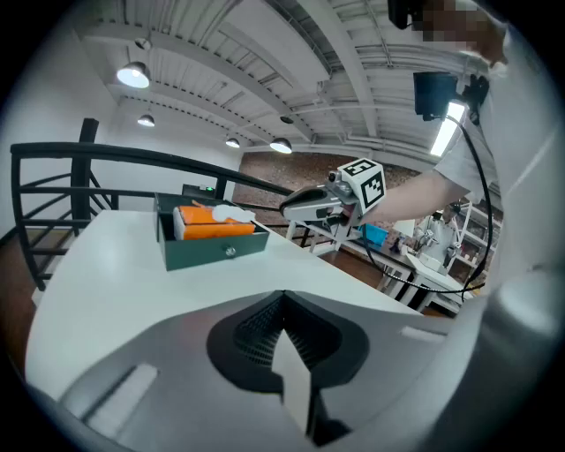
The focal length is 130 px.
I'd like the distance from the camera to the spot at pixel [219, 279]. [cm]
20.9 centimeters
How far into the scene is the spot at pixel [281, 348], counting from the camera, in cm?
12.9 centimeters
Where along the depth axis is the box located at [212, 249], counting from the camera, in cm?
23.1 centimeters
Which one is deeper in the image, the spot at pixel [178, 262] or the spot at pixel [172, 301]?
the spot at pixel [178, 262]
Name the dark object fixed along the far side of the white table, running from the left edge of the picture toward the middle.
It is a black metal railing.
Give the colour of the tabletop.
White.
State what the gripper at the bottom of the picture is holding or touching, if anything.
Nothing, it looks empty.
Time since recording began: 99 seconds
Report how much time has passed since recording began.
99 seconds.
